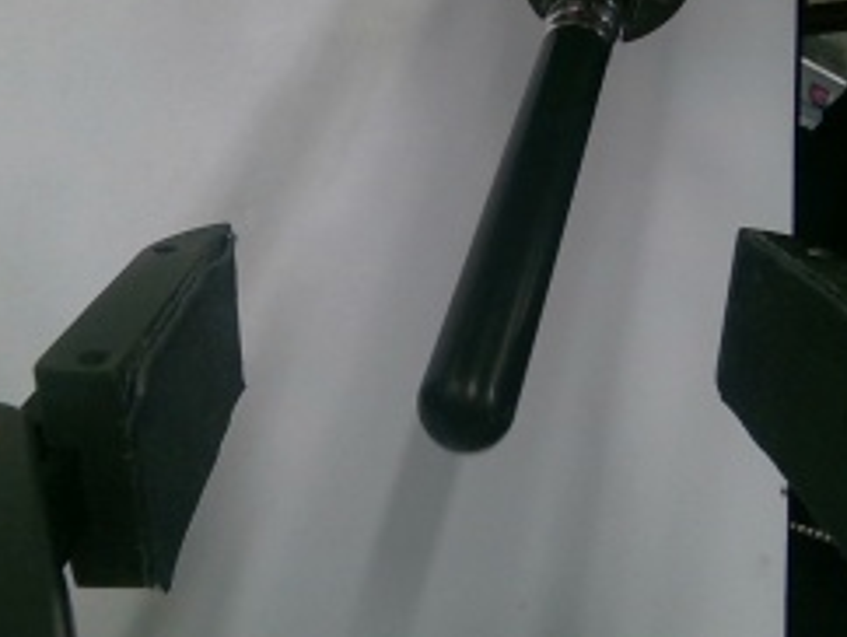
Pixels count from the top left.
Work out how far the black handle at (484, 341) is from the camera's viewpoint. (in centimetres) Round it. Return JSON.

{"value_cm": 9}

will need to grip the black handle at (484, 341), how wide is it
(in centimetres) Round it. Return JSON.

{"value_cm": 1}

